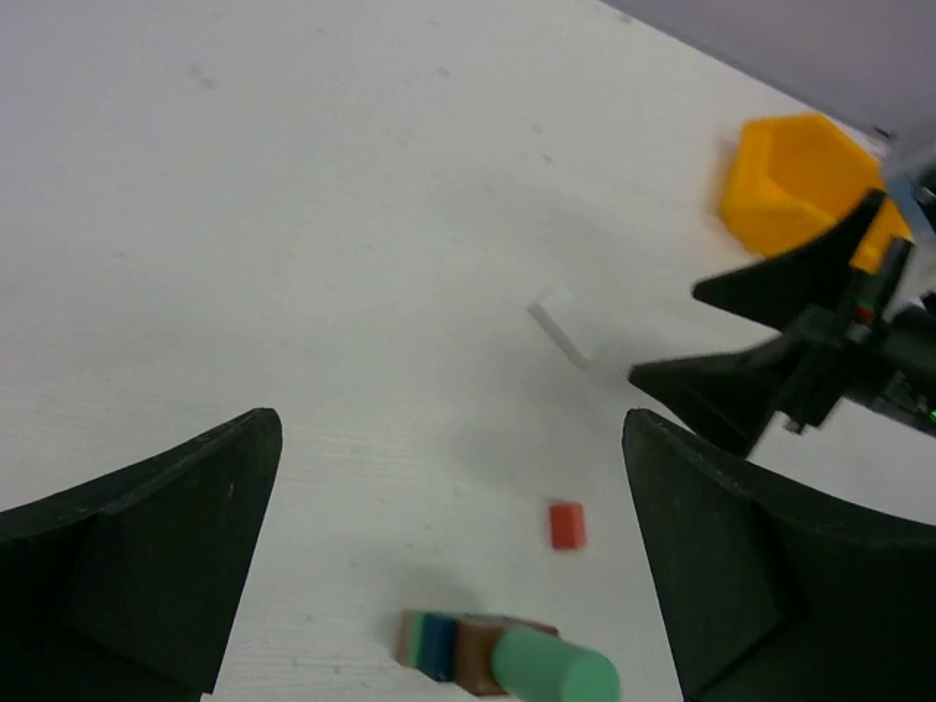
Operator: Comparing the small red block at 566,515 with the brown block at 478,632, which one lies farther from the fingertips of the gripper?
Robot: The small red block
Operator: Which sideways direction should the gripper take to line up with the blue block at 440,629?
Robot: Left
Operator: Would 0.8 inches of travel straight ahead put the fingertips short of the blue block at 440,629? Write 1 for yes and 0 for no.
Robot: 0
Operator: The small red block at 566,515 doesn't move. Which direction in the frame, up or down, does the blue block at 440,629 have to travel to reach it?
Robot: Up
